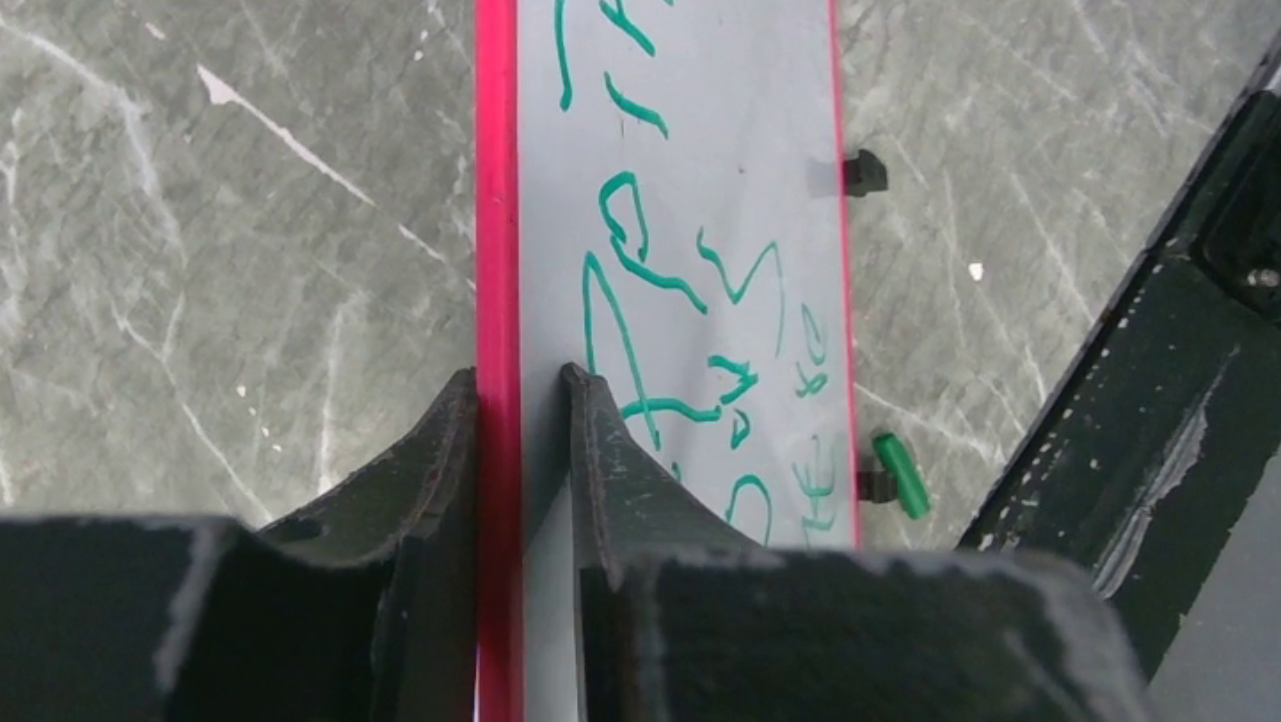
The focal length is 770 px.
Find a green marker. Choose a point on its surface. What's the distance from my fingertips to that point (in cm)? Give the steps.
Where the fingertips would meet: at (536, 390), depth: about 14.9 cm
Green marker: at (892, 454), depth: about 37.5 cm
Ahead = object depth - fingertip depth = 37.5 - 14.9 = 22.6 cm
Right of the fingertips: about 16.6 cm
Down from the fingertips: about 5.8 cm
Distance = sqrt(ahead^2 + right^2 + down^2) = sqrt(22.6^2 + 16.6^2 + 5.8^2) = 28.6 cm
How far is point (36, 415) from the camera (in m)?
0.322
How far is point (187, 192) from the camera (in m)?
0.340
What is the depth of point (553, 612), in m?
0.131
